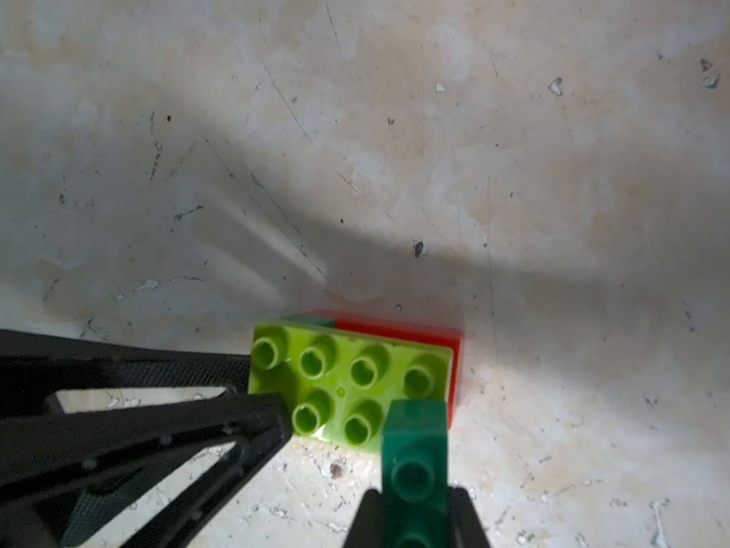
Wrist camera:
### Straight-line distance, point (696, 257) to the lime-green brick seen at (347, 380)? Give it in centimeters.
13.3 centimeters.

### how much deeper in the frame is point (191, 212) than the lime-green brick seen at (347, 380)
Give it in centimeters.
7.1 centimeters.

### Give me the direct distance from point (478, 322) to point (191, 212). Give it in centimeters.
13.7 centimeters.

### What's the distance to point (152, 94) from the camera position? Give it in centimeters.
20.0 centimeters.

### What's the range from the camera to point (478, 322)? Give it in centimeters.
15.9 centimeters.

### Can you tell how far point (357, 5) is from the camera? Give it in centimeters.
17.3 centimeters.

